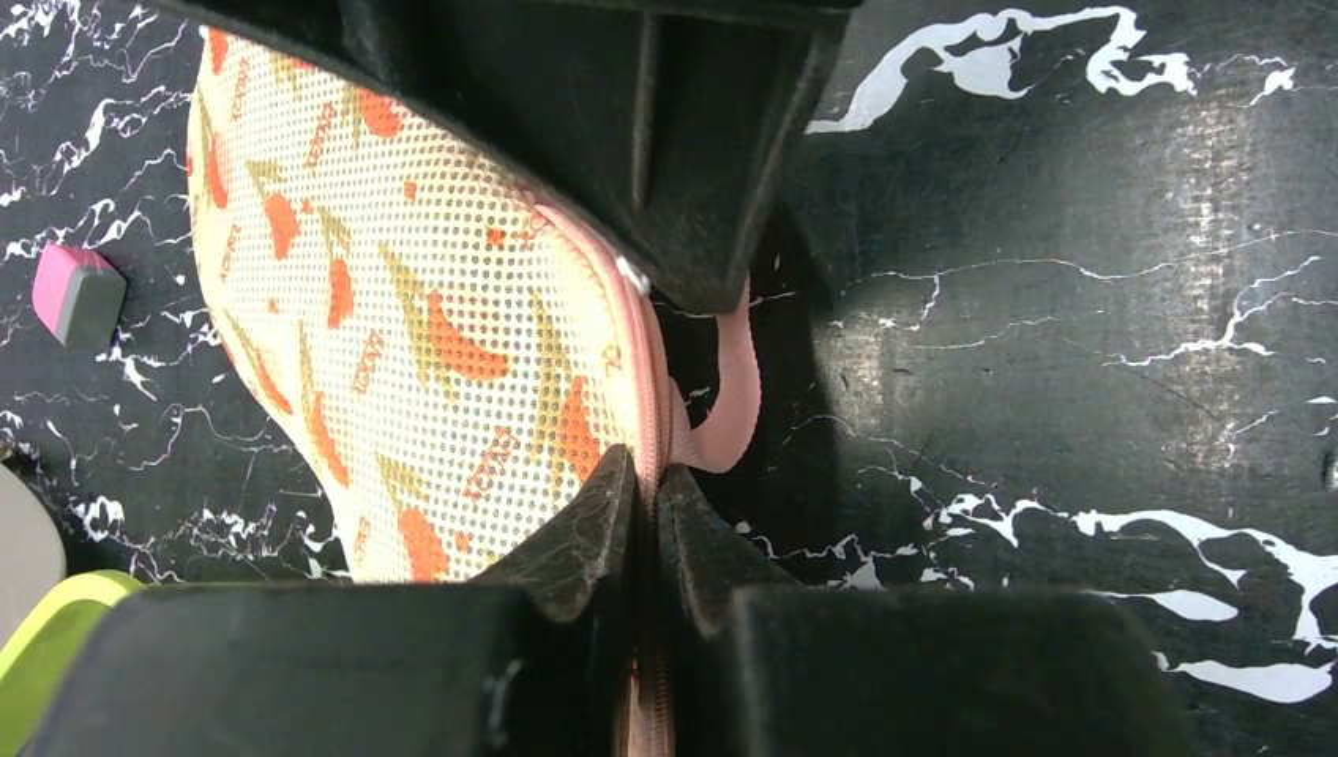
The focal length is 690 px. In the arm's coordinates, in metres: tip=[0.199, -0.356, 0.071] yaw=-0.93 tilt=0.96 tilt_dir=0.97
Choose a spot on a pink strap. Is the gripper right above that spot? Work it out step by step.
Pink strap: at (709, 448)
Where the gripper would land: (726, 453)
Error right in the image: about -0.004 m
Error up in the image: about 0.002 m
Image right, in the arm's axes = (cos(yaw), sin(yaw)) = (cos(-0.93), sin(-0.93)) = (0.598, -0.802)
Image up, in the arm's axes = (-sin(yaw), cos(yaw)) = (0.802, 0.598)
Move = error right * image right + error up * image up = -0.004 * (0.598, -0.802) + 0.002 * (0.802, 0.598) = (-0.001, 0.004) m
Target = tip + move = (0.199, -0.356) + (-0.001, 0.004) = (0.198, -0.352) m
Length of the move = sqrt((-0.001)^2 + 0.004^2) = 0.004 m
Lined up (within 0.02 m)? 0.004 < 0.02, so yes
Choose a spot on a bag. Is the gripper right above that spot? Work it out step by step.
Bag: at (434, 316)
Where the gripper would land: (726, 453)
Error right in the image: about -0.063 m
Error up in the image: about 0.037 m
Image right, in the arm's axes = (cos(yaw), sin(yaw)) = (cos(-0.93), sin(-0.93)) = (0.598, -0.802)
Image up, in the arm's axes = (-sin(yaw), cos(yaw)) = (0.802, 0.598)
Move = error right * image right + error up * image up = -0.063 * (0.598, -0.802) + 0.037 * (0.802, 0.598) = (-0.008, 0.073) m
Target = tip + move = (0.199, -0.356) + (-0.008, 0.073) = (0.191, -0.283) m
Length of the move = sqrt((-0.008)^2 + 0.073^2) = 0.073 m
Lined up (within 0.02 m)? 0.073 >= 0.02, so no
